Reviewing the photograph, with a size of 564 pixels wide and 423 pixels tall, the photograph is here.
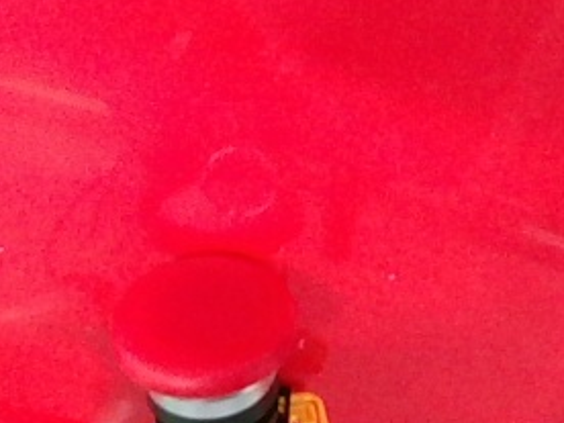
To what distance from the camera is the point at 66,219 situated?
17.2cm

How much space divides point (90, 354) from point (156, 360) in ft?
0.149

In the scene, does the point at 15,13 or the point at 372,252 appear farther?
the point at 372,252

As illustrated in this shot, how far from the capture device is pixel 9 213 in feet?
0.563

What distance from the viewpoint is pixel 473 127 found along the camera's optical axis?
0.509 ft

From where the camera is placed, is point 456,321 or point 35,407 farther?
point 35,407

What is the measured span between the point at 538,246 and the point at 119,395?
0.356 ft

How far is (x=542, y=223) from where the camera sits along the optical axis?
6.53 inches

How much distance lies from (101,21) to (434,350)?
0.104m

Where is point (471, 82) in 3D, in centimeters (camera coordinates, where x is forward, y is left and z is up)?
(15.0, -3.5, 2.4)

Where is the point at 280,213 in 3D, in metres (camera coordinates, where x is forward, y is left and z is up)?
(0.168, 0.000, 0.000)

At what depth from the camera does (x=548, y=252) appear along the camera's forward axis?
170 millimetres

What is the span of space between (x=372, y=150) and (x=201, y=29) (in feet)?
0.135

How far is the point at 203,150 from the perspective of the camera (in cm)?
16.1

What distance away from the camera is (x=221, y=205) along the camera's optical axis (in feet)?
0.551

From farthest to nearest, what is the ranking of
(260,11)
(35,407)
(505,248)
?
(35,407), (505,248), (260,11)

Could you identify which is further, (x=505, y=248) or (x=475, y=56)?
(x=505, y=248)

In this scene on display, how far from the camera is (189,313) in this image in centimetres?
16.4

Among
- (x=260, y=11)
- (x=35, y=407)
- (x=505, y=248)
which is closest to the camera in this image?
(x=260, y=11)

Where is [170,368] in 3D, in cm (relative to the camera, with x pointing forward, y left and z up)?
(15.4, 2.2, -3.1)

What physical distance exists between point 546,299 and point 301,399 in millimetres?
60

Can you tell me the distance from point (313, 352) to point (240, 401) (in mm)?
31

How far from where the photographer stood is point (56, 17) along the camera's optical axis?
14.7 centimetres
